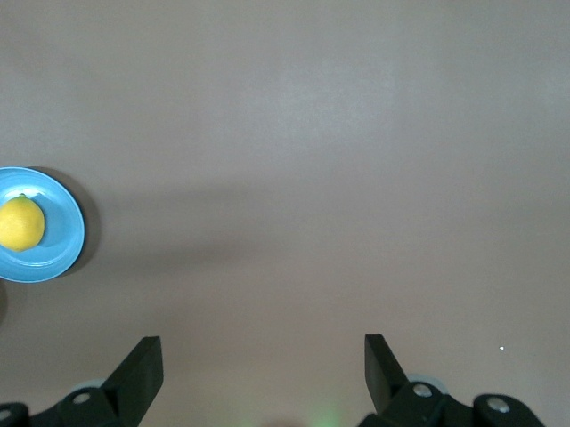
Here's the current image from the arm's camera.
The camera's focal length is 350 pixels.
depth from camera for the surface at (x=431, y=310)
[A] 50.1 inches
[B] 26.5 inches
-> [B] 26.5 inches
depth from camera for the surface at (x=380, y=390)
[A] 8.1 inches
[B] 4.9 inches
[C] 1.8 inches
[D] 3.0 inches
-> [B] 4.9 inches
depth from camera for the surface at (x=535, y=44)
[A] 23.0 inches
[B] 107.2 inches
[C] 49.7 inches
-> [A] 23.0 inches
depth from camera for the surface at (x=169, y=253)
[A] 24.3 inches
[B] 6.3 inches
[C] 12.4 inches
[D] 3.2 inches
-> [A] 24.3 inches
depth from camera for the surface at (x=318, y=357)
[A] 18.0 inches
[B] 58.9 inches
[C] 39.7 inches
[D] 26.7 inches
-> [D] 26.7 inches
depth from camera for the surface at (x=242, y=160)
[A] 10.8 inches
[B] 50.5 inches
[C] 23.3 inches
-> [C] 23.3 inches
